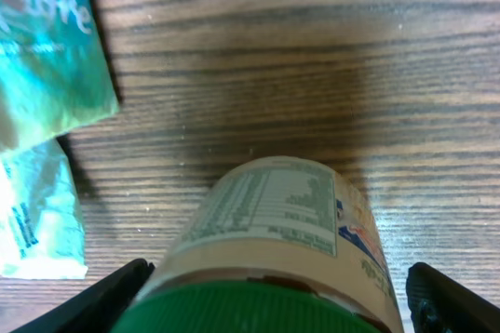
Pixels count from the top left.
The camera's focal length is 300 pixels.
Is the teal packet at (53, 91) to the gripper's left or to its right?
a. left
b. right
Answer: a. left
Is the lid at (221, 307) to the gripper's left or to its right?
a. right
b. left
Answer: b. left
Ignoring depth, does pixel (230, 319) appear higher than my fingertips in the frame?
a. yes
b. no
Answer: b. no
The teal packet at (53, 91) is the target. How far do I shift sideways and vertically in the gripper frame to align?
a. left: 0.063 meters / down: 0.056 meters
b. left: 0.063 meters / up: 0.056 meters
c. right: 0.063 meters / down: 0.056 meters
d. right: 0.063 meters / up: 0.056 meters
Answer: b. left: 0.063 meters / up: 0.056 meters
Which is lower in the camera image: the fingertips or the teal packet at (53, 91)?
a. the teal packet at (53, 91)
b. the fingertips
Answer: b. the fingertips
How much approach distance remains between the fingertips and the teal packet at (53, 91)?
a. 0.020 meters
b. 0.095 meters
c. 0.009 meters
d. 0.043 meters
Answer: c. 0.009 meters
